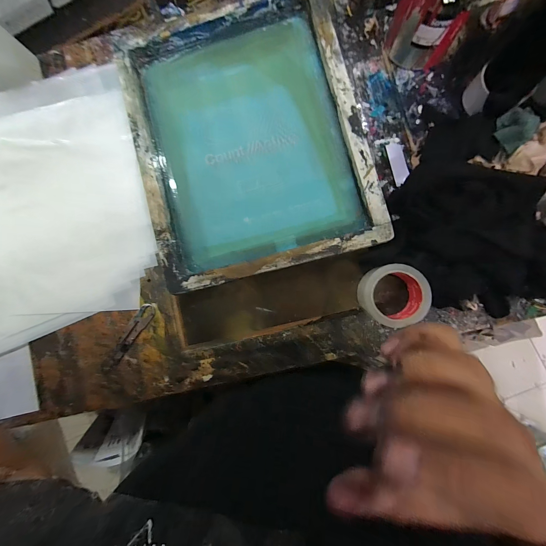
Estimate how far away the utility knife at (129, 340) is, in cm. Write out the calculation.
Edges: (153, 303), (107, 369)
Actual span parallel to the image plane ≈ 15.4 cm
Span in pixels = √((153 − 107)² + (369 − 303)²) = 80 px
Focal length ≈ 250 px
Depth = focal length × actual span / span in pixels = 250 × 15.4 / 80 = 48.1 cm
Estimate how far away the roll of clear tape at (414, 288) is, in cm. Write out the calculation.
Edges: (356, 296), (432, 296)
Actual span parallel to the image plane ≈ 12.7 cm
Span in pixels = 432 − 356 = 76 px
Depth = focal length × actual span / span in pixels = 250 × 12.7 / 76 = 41.8 cm
